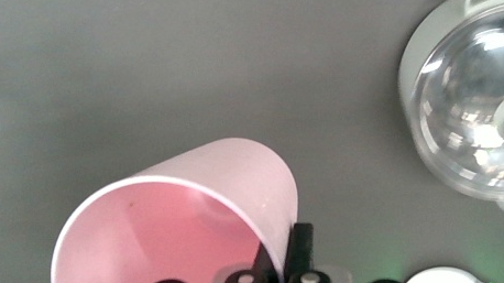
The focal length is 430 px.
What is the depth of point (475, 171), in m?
0.527
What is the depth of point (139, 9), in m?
0.608
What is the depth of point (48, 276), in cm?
83.6
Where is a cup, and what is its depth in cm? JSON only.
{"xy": [190, 220], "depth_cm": 19.5}
